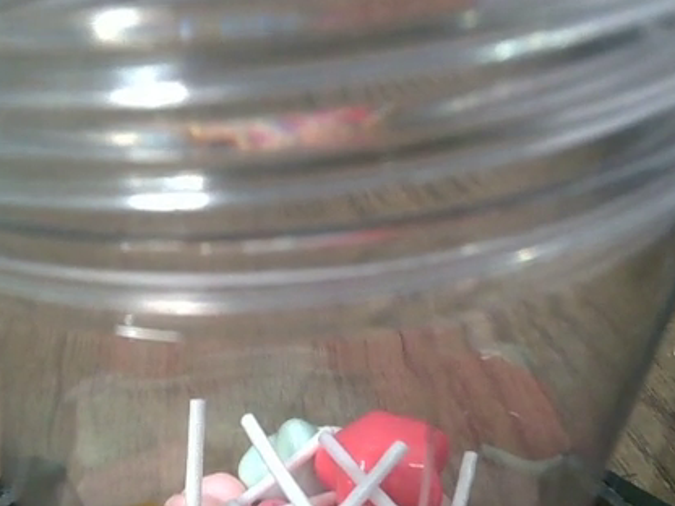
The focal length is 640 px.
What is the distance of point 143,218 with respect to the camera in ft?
0.43

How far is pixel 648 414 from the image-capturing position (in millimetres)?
153

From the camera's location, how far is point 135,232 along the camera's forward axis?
0.13m

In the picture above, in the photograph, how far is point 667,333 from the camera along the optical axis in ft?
0.57
